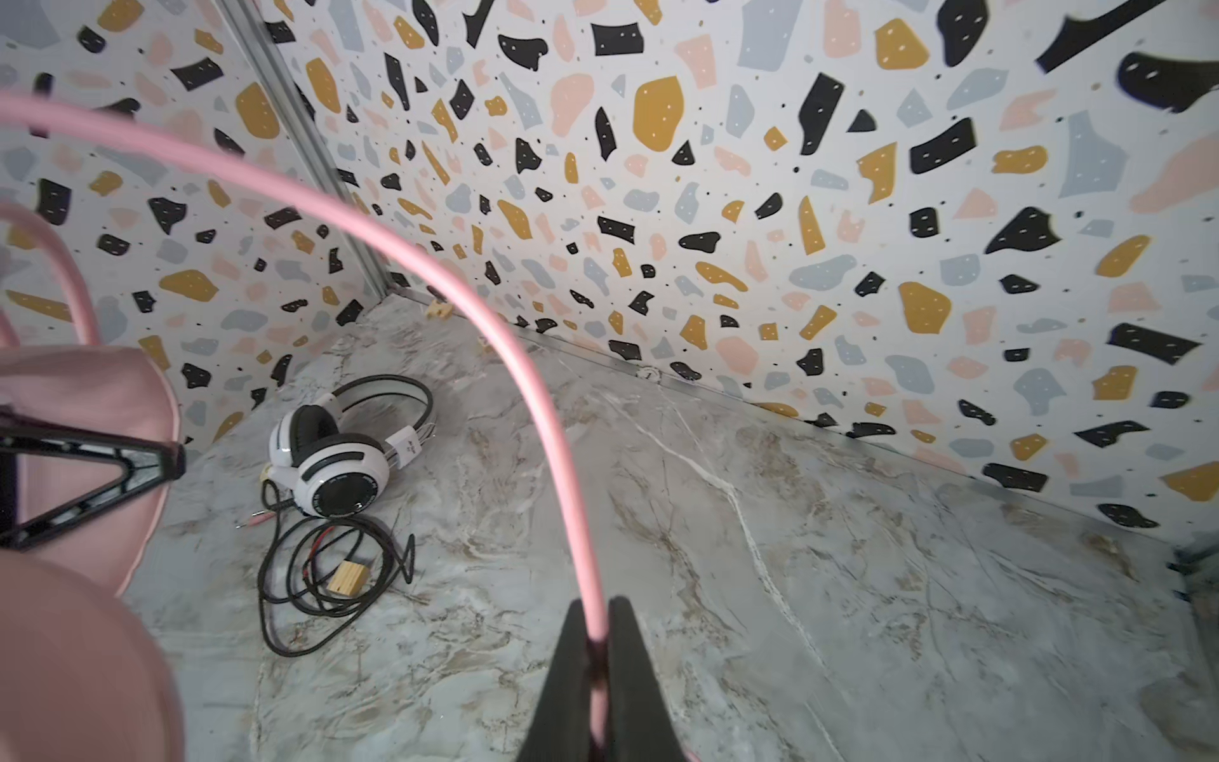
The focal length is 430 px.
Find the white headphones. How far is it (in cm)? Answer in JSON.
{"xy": [332, 467], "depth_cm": 47.6}
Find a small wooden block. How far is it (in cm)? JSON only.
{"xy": [349, 578], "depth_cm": 47.1}
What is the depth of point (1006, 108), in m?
0.313
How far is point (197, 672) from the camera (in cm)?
43.6
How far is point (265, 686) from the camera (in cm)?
42.3
